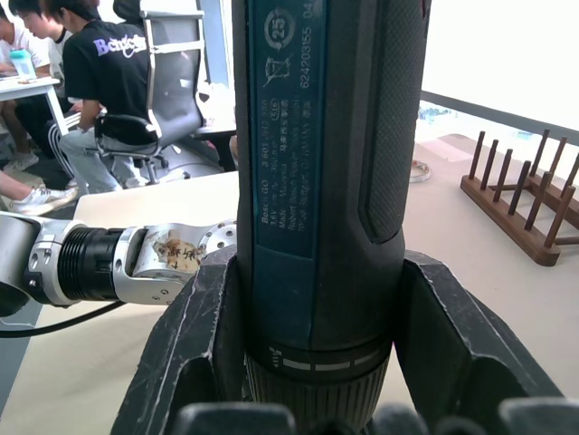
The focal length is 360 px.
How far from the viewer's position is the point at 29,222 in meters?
0.279

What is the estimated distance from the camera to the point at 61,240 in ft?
0.891

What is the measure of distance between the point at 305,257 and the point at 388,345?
34 millimetres

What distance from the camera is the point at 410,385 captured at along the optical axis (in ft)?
0.253

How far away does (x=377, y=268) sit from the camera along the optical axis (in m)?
0.071

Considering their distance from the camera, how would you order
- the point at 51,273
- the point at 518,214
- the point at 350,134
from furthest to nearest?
1. the point at 518,214
2. the point at 51,273
3. the point at 350,134

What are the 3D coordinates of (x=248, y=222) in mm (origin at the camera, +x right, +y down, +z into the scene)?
(-9, 2, 72)

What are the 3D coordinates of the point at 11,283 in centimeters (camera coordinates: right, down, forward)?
(-20.7, 5.1, 25.9)

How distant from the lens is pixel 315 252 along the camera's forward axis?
0.067 m

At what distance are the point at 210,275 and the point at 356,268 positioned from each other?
0.030 meters

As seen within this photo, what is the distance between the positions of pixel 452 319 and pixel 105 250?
263mm

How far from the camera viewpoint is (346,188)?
64mm

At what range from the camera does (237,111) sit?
0.068 m

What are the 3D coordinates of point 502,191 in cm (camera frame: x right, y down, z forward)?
(32.8, -3.5, 55.4)

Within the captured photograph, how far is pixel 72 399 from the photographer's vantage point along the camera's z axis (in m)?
0.283

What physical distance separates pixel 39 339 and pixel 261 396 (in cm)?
34.5

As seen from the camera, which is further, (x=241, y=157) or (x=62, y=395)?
(x=62, y=395)

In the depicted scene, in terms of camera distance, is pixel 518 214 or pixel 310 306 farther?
pixel 518 214

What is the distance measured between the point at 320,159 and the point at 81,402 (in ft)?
1.053

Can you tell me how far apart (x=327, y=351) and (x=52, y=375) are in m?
0.329

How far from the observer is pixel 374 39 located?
5.8 centimetres

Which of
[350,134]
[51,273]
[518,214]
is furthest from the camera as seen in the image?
[518,214]

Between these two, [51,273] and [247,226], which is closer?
[247,226]
